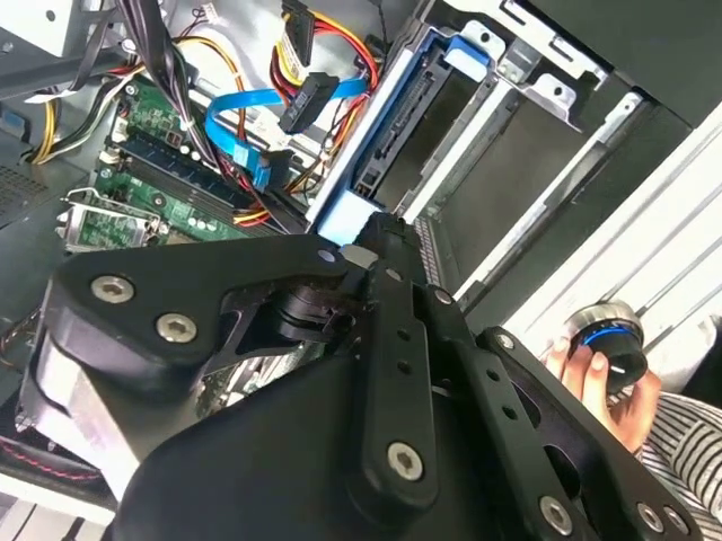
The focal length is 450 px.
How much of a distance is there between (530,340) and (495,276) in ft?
0.89

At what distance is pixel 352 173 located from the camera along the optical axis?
206 mm

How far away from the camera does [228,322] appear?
0.314 feet

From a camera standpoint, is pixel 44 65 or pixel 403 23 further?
pixel 403 23

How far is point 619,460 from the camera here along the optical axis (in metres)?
0.09

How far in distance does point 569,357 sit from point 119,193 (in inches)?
16.30

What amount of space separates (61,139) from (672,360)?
0.71 metres

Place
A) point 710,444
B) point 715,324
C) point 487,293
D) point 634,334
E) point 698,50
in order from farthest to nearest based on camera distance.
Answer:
1. point 715,324
2. point 710,444
3. point 634,334
4. point 487,293
5. point 698,50

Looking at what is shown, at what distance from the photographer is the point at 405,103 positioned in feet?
0.61

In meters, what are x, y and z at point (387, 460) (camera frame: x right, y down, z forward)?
(0.004, 0.026, 0.061)

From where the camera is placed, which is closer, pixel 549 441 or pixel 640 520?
pixel 640 520

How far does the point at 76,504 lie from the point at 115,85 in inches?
11.69

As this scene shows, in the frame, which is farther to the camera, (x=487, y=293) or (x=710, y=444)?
(x=710, y=444)

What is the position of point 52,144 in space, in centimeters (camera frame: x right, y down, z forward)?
(-22.7, -9.2, 32.8)

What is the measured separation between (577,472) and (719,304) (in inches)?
17.01

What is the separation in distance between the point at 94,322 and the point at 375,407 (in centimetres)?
4.3

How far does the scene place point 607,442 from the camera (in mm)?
93

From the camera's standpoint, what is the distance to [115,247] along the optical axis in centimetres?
38.3

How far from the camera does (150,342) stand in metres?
0.07

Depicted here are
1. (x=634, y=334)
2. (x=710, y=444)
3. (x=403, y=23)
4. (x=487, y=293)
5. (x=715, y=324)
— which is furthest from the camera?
(x=715, y=324)

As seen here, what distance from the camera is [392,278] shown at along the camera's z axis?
0.12 meters

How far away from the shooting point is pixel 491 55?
16.7cm

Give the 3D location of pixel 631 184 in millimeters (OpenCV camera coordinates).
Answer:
(107, -33, 174)
